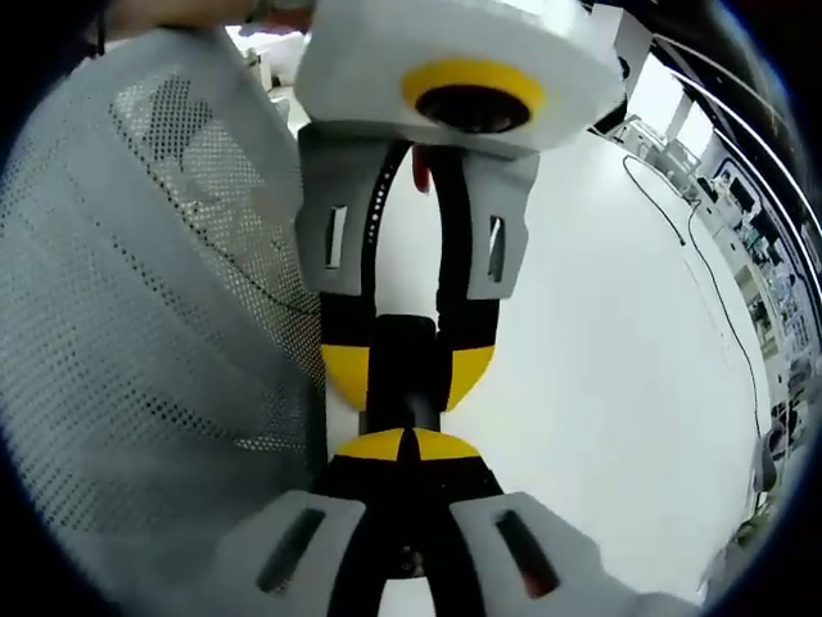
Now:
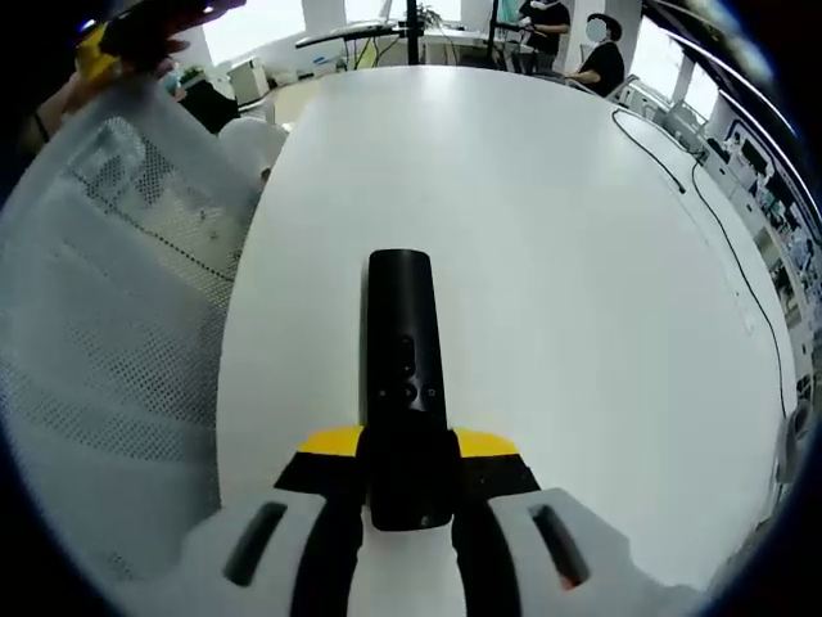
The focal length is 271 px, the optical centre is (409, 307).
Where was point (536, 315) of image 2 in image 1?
[599, 358]
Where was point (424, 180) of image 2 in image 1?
hidden
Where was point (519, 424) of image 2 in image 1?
[594, 441]
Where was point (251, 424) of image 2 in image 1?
hidden
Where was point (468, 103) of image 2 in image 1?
hidden
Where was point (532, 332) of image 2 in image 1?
[597, 371]
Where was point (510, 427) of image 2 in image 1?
[589, 443]
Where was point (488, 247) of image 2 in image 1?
[564, 300]
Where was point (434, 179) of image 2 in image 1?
hidden
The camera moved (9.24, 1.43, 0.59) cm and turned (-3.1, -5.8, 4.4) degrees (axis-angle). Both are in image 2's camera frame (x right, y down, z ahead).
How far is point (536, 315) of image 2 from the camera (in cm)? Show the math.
Same point in image 1: (599, 358)
Lens distortion: too large to triangulate
Depth by eye ~ 15.3 cm
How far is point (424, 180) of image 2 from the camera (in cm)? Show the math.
Same point in image 1: hidden, so can't triangulate
Depth by eye ~ 21.4 cm
